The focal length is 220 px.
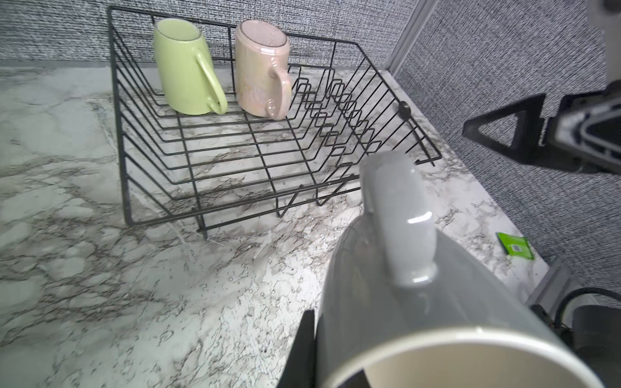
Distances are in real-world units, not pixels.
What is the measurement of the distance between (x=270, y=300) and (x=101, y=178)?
277 millimetres

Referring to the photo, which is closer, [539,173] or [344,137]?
[344,137]

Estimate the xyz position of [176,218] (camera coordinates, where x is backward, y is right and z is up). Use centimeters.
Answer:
(-19.1, -12.4, -1.7)

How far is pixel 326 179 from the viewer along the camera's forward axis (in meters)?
0.412

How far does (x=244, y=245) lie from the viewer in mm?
313

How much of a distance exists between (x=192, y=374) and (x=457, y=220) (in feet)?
1.759

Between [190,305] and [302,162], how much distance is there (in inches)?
10.72

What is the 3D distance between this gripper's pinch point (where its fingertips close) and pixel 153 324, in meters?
0.247

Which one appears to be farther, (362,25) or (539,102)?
(362,25)

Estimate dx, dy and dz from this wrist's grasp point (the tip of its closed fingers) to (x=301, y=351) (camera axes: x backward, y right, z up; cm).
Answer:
(2.4, -0.5, 0.3)

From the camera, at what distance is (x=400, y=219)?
0.063 m

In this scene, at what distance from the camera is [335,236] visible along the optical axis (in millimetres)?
369

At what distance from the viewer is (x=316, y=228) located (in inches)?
14.38

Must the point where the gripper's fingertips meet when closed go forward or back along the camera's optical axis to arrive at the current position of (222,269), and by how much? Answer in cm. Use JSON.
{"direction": "forward", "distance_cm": 19.4}

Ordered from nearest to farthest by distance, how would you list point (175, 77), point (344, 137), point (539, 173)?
point (175, 77)
point (344, 137)
point (539, 173)

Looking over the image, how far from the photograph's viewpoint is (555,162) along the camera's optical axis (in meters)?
0.200

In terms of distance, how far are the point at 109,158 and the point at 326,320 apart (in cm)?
39.4

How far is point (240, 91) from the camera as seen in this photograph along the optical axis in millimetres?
387

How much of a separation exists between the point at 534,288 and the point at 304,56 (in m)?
0.763

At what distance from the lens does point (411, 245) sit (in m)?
0.062

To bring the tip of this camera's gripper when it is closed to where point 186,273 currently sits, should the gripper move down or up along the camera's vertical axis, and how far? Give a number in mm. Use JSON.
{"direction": "down", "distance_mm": 39}

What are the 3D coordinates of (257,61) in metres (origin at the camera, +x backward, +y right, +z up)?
(-0.333, -0.092, 0.197)

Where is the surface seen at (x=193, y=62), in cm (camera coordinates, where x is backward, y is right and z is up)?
(-30.8, -17.6, 18.1)

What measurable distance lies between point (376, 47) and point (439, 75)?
0.215m

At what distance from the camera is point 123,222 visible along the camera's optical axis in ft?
0.911

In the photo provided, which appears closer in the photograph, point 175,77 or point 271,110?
point 175,77

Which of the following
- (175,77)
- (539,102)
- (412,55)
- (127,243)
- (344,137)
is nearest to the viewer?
(539,102)
